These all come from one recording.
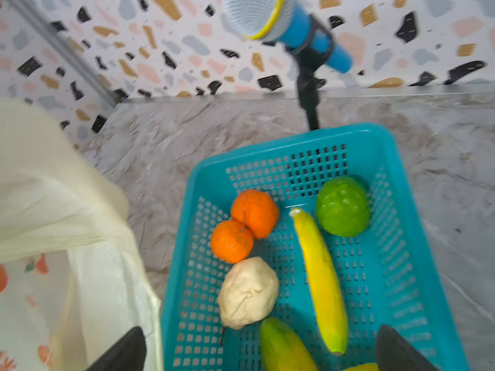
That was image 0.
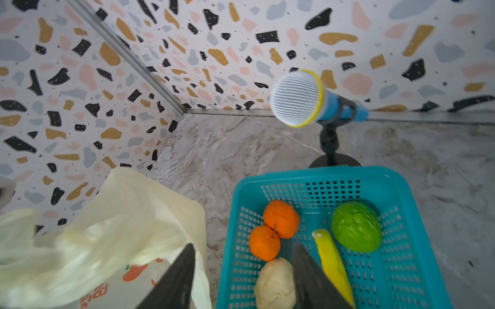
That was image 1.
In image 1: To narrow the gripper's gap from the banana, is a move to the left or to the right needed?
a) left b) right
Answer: b)
